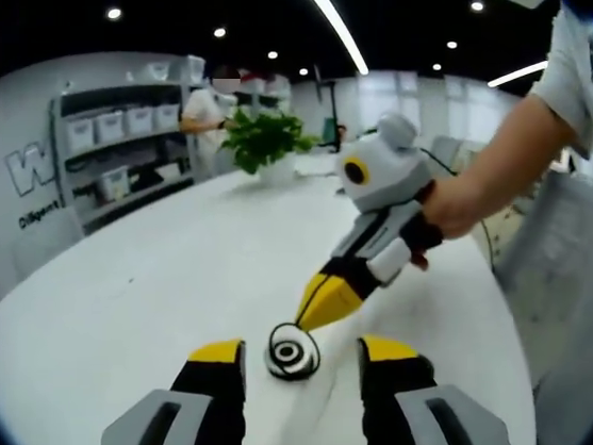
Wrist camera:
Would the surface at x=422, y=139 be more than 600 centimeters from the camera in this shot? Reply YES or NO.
NO.

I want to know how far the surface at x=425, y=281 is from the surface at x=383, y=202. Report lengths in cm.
Around 15.2 centimeters.

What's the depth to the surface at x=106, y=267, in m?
It's roughly 0.376 meters from the lens.

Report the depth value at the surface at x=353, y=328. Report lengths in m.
Estimated at 0.211 meters.

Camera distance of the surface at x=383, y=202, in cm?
It's 19.1 centimeters away.

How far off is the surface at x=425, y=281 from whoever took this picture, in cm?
Close to 26.2 centimeters.

